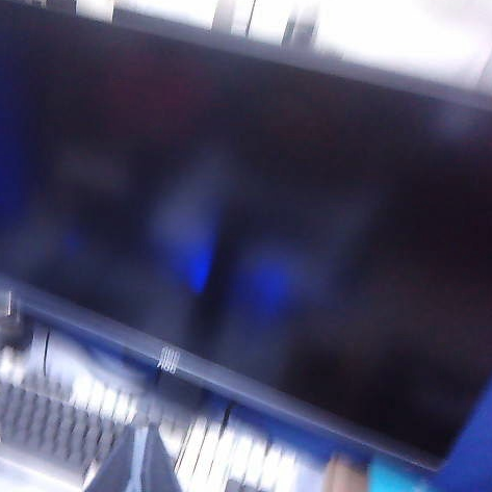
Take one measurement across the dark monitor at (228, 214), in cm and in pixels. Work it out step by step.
Actual size ≈ 32.7 cm
Edge pixels: (196, 354), (265, 57)
Size in the image = √((265 - 196)² + (354 - 57)²) = 305 px
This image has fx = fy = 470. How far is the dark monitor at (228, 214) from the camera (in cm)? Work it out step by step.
Depth = focal length × actual size / size in the image = 470 × 32.7 / 305 = 50.4 cm
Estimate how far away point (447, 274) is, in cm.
42.2
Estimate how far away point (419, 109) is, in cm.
38.8
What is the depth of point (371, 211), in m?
0.426
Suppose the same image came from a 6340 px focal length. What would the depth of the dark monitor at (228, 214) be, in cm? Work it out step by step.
Depth = focal length × actual size / size in the image = 6340 × 32.7 / 305 = 679.7 cm
